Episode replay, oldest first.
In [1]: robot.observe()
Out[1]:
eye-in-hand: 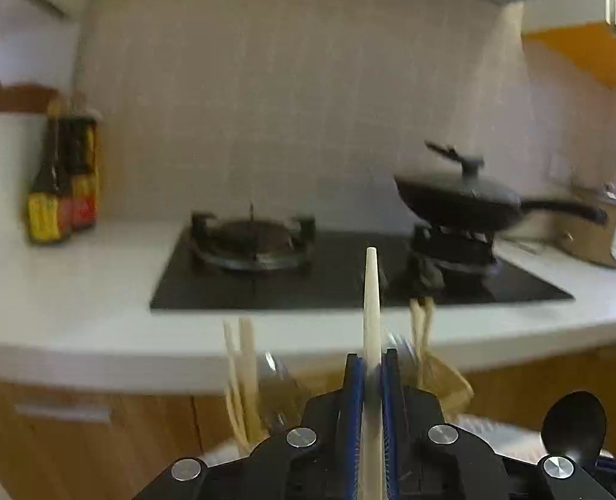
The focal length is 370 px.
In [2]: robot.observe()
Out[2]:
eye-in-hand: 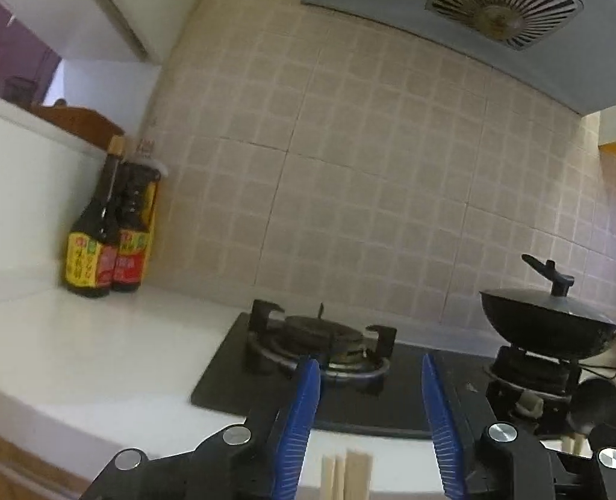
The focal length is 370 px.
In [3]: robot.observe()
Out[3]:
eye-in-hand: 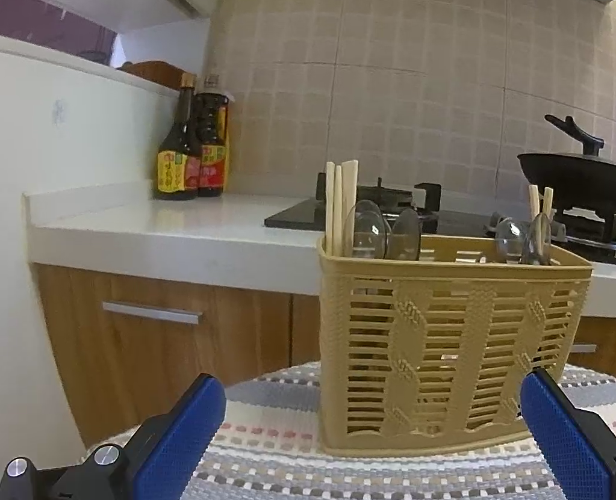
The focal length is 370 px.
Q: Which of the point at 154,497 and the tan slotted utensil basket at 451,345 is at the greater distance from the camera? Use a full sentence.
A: The tan slotted utensil basket at 451,345 is the farther one.
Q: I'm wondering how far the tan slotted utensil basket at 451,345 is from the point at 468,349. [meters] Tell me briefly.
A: Roughly 0.013 m.
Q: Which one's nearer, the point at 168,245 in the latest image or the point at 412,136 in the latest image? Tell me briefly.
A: Closer: the point at 168,245 in the latest image
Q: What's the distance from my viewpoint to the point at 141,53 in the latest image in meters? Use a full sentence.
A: The camera is 0.905 m from the point at 141,53 in the latest image.
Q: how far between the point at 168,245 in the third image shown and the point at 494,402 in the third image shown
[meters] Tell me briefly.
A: My estimate is 0.343 m.
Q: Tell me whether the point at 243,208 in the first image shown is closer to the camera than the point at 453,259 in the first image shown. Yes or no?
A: no
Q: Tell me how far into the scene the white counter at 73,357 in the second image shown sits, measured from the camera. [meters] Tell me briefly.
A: Roughly 0.326 m from the viewpoint.
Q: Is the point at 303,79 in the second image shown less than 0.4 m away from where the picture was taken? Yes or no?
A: no
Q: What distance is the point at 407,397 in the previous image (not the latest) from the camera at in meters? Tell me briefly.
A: Approximately 0.430 m.
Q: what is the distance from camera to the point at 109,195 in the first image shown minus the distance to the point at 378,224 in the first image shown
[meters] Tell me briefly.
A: Close to -0.174 m.
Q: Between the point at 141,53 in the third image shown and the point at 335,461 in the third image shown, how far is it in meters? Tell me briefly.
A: I'd say 1.122 m.
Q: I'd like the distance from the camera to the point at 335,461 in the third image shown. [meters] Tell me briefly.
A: The depth is 0.226 m.
